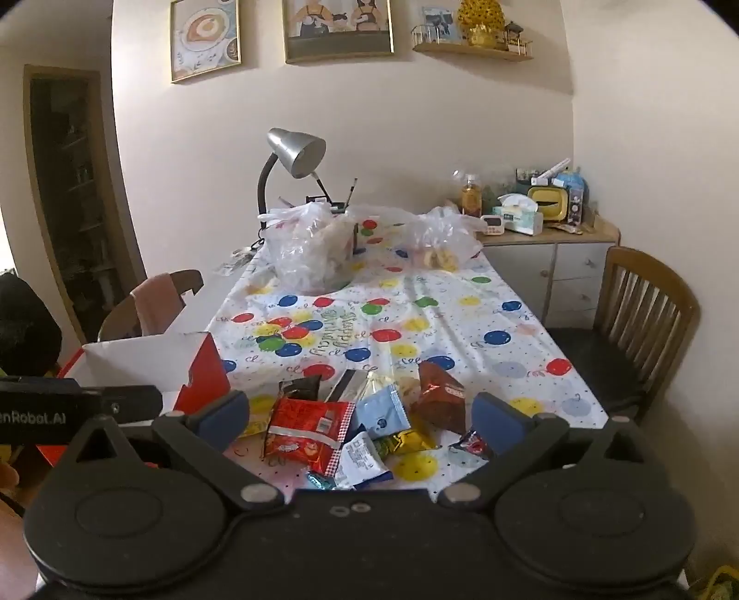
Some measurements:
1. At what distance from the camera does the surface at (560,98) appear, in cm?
around 100.4 cm
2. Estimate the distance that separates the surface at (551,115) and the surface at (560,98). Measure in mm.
around 98 mm
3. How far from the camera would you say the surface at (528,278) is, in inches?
around 39.8 in
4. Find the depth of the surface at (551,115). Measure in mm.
around 1041 mm
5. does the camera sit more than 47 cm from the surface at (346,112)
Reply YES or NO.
YES
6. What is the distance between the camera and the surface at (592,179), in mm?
around 1047 mm
